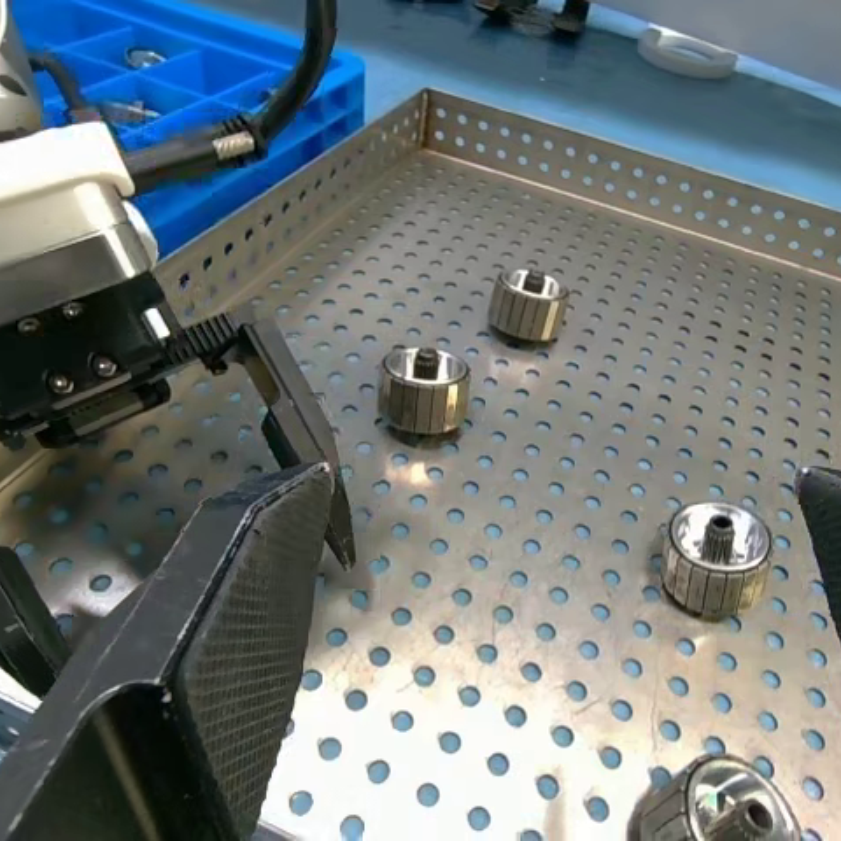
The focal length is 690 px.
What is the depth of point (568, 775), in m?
0.194
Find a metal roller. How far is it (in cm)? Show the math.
Location: (424, 381)
Opposite edges: (381, 390), (468, 390)
Size in pixels = 468 − 381 = 87 px
Actual size ≈ 3.4 cm
Depth = focal length × actual size / size in pixels = 690 × 3.4 / 87 = 27.0 cm
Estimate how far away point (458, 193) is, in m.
0.426
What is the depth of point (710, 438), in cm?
29.9
